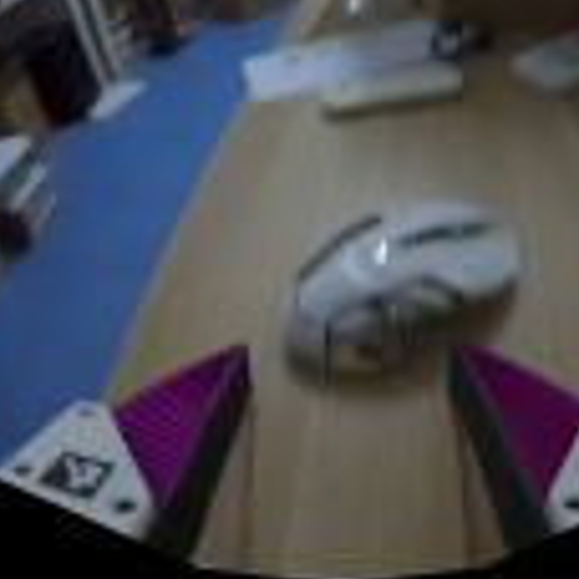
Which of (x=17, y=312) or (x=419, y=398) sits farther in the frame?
(x=17, y=312)

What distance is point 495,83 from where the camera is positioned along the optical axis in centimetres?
32.9

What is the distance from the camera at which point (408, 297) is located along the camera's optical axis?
7.59 inches

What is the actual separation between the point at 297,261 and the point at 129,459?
0.182m

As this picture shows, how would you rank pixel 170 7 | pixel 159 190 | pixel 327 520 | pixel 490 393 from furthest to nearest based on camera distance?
1. pixel 170 7
2. pixel 159 190
3. pixel 327 520
4. pixel 490 393

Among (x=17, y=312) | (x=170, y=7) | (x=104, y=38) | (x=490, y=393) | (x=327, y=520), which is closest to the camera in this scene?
(x=490, y=393)

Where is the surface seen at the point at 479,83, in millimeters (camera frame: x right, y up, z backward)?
(167, 175, -333)

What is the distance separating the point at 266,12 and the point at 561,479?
2.823 metres

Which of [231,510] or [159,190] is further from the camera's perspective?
[159,190]

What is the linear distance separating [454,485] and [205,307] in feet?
0.533

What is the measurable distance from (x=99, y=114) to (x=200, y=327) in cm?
205.9

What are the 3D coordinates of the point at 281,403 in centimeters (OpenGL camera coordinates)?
(-0.5, -5.6, -21.3)

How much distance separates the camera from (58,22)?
1.651 meters

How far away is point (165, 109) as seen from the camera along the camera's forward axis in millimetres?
1799

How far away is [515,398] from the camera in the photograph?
0.114m

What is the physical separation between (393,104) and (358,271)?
195 mm

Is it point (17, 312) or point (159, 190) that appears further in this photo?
point (159, 190)

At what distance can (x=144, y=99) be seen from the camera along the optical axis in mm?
1901

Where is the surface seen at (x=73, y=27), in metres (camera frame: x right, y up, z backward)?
(-1.088, 1.157, -1.671)

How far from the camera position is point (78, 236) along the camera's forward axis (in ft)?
4.633

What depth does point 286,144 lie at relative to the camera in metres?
0.328

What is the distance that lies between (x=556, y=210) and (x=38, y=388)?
1267mm

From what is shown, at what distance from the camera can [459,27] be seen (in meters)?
0.374
